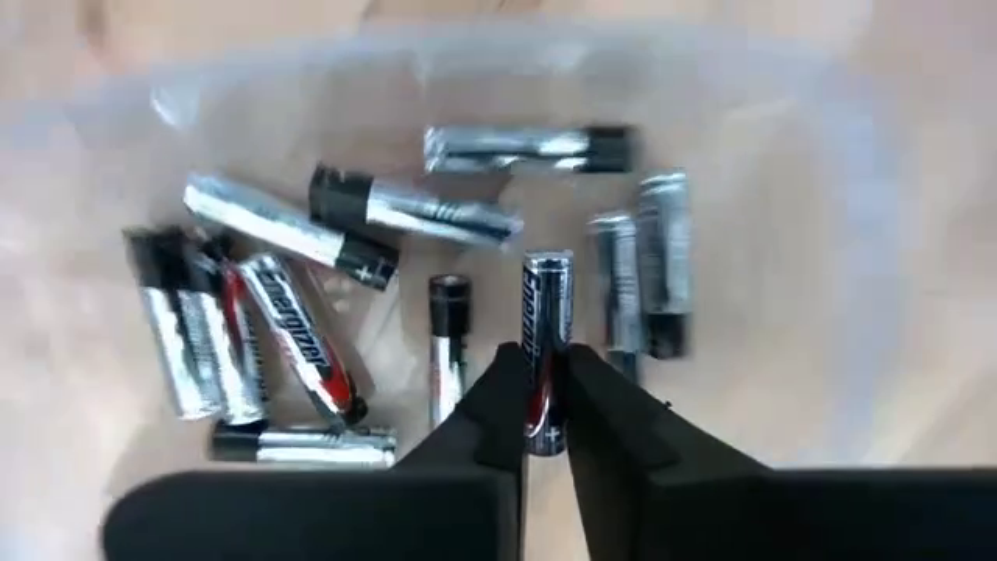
Is the battery @ (549, 265) on the gripper's line, within 1cm? (yes/no)
Answer: No.
